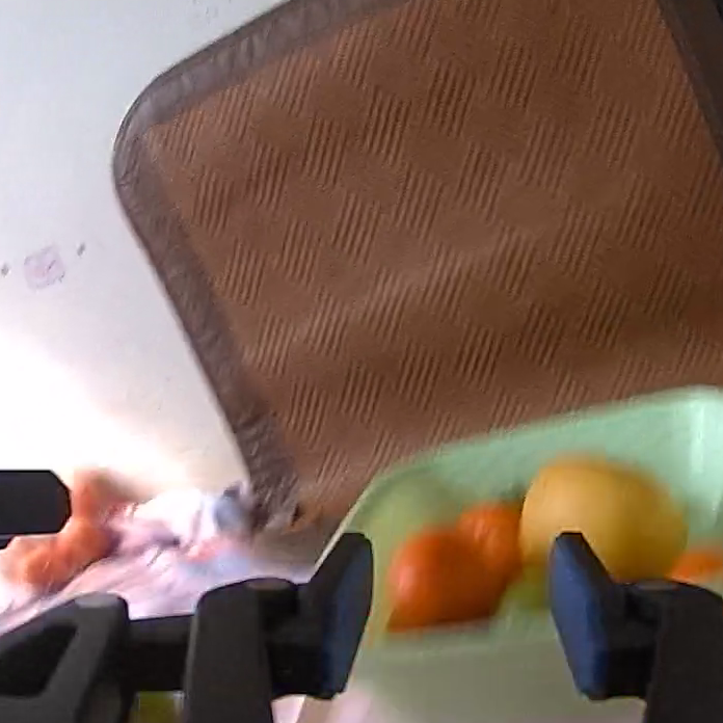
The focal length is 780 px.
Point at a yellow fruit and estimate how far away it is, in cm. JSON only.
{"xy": [604, 508], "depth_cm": 25.9}
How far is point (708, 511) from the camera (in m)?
0.34
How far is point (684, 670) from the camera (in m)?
0.07
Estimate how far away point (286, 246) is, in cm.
47.0
